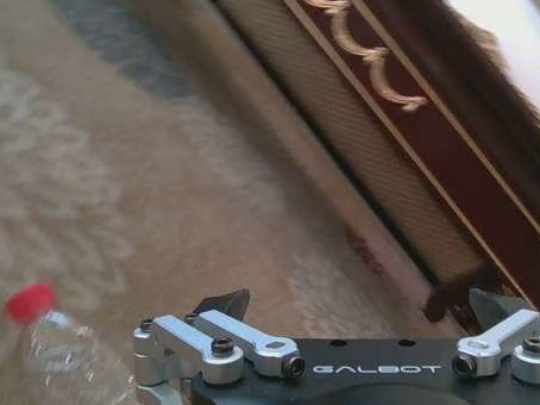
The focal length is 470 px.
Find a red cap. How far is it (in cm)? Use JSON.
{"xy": [32, 301], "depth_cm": 37.6}
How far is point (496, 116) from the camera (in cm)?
79.0
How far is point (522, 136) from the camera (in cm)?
77.9
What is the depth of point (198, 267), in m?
0.641
